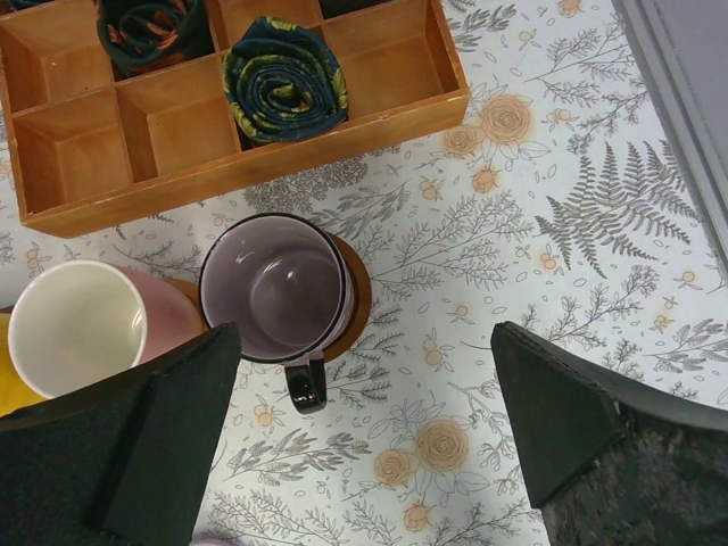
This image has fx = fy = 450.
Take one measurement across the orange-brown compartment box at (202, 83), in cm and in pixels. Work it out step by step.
Actual size ≈ 34.3 cm
Opposite edges: (7, 133), (446, 23)
Size in the image = sqrt((446 - 7)^2 + (133 - 23)^2) = 453 px
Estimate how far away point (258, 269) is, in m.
0.334
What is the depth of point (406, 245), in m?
0.356
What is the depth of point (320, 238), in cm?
26.8
